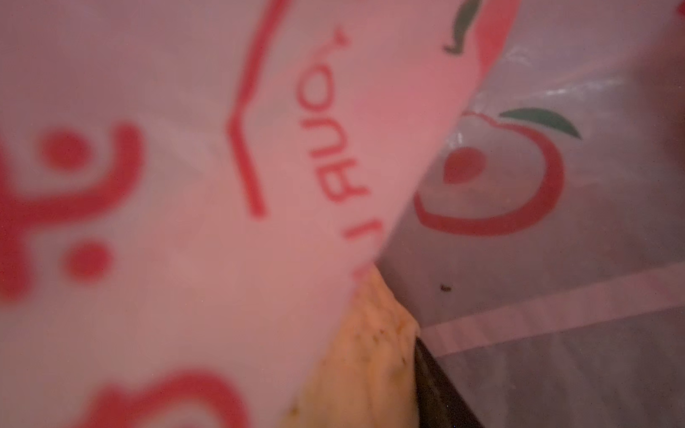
- The point at column 655, row 35 is how far from the camera?
A. 18.5 centimetres
B. 9.0 centimetres
- B
- The point at column 523, row 232 is how far from the camera?
A. 4.4 centimetres
B. 10.1 centimetres
C. 6.6 centimetres
- B
- The point at column 515, row 260 is how far from the camera?
A. 20.1 centimetres
B. 10.0 centimetres
- B
- The point at column 423, row 232 is how far from the camera?
A. 22.6 centimetres
B. 11.7 centimetres
C. 6.0 centimetres
D. 43.8 centimetres
- B
- The point at column 435, row 375 is how far from the camera?
A. 3.3 centimetres
B. 7.3 centimetres
C. 4.9 centimetres
- B
